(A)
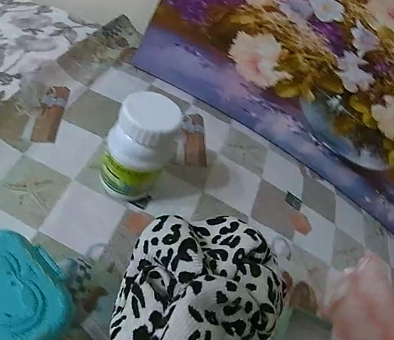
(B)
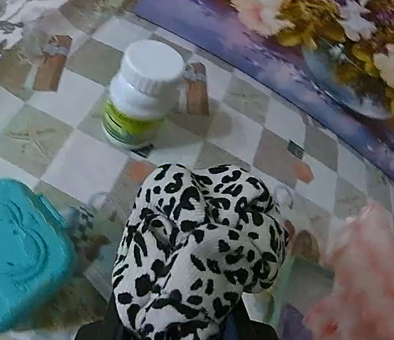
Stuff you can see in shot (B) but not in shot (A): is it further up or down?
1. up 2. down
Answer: 2.
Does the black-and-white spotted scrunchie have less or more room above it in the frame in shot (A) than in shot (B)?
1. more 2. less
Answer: 1.
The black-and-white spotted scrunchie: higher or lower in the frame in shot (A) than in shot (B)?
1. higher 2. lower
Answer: 2.
